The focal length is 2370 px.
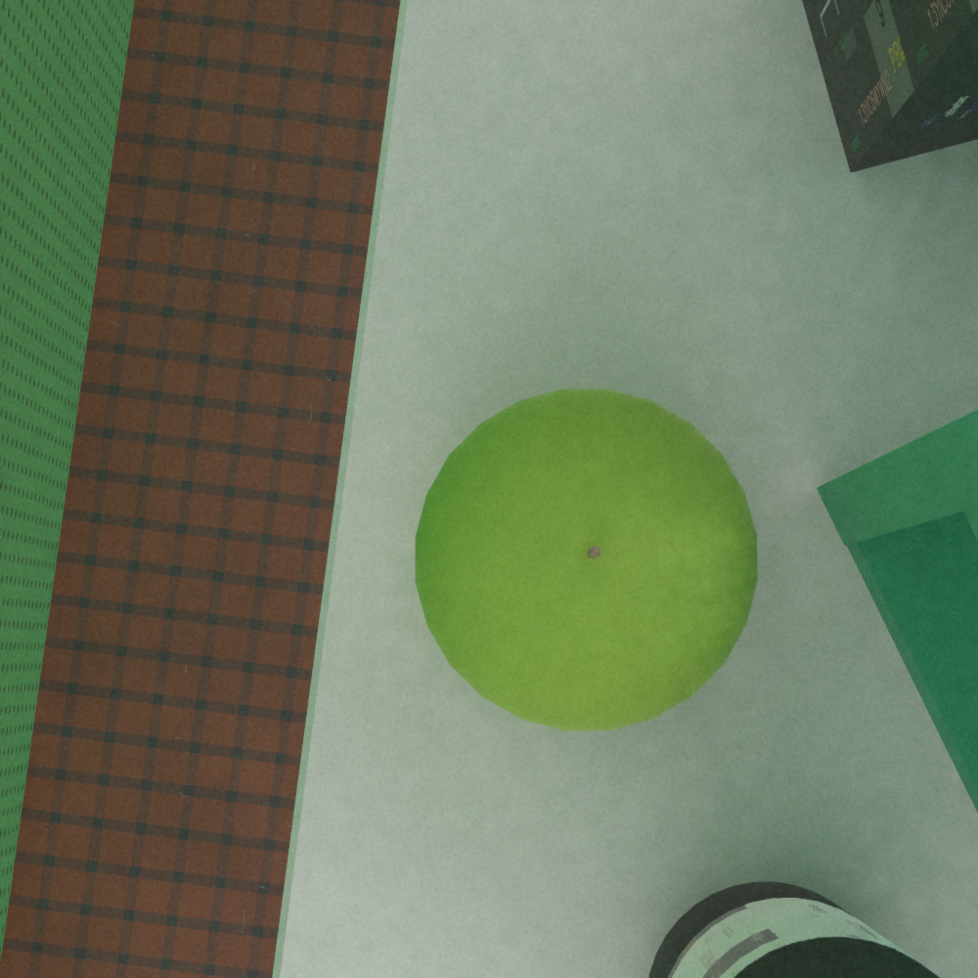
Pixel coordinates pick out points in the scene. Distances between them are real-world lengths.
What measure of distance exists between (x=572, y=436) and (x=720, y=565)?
0.044 meters

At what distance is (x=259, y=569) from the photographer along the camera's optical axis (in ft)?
4.508

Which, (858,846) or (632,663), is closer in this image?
(632,663)

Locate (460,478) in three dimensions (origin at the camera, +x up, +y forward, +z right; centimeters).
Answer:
(0.2, 53.9, -0.7)

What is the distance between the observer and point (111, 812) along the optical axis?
1.364 m

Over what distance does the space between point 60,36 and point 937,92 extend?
76.1 cm

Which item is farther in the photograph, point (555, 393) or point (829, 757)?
point (829, 757)

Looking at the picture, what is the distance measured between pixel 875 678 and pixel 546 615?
11.2cm

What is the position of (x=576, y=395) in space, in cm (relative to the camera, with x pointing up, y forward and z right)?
(2.2, 54.6, 2.0)

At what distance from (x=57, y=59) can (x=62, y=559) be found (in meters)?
0.313

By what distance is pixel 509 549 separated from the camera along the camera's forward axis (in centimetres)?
52.4

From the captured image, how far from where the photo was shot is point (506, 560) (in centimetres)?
52.5

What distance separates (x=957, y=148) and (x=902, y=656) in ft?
0.427

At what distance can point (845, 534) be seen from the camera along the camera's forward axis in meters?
0.587

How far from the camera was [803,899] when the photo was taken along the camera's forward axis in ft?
1.804

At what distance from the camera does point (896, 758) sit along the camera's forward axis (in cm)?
59.3

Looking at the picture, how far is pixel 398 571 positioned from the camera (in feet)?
1.953

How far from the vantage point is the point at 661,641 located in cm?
52.6

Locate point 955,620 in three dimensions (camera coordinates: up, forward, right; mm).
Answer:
(-32, 579, 114)

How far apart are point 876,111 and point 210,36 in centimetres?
89.7
